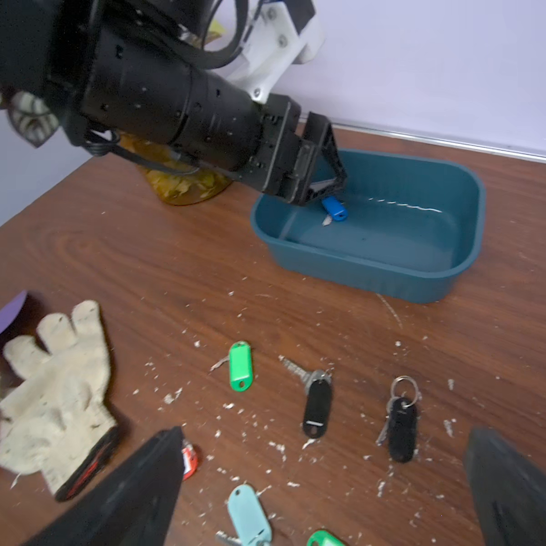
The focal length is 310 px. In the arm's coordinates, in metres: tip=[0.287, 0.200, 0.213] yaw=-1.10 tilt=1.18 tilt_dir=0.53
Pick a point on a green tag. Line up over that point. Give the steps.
Green tag: pixel (239, 353)
Where the gripper would land: (344, 516)
Gap right in the image ≈ -0.104 m
Gap up in the image ≈ 0.133 m
Image right, in the arm's axes = (cos(yaw), sin(yaw)) = (cos(-1.10), sin(-1.10)) = (0.454, -0.891)
Image up, in the arm's axes = (-sin(yaw), cos(yaw)) = (0.891, 0.454)
Move = gap right × image right + gap up × image up = -0.104 × (0.454, -0.891) + 0.133 × (0.891, 0.454) = (0.071, 0.153) m
New position = tip + move = (0.287, 0.200) + (0.071, 0.153) = (0.358, 0.353) m
Distance to move = √(0.071² + 0.153²) = 0.169 m
Lined up already (within 0.02 m)? 0.169 ≥ 0.02, so no
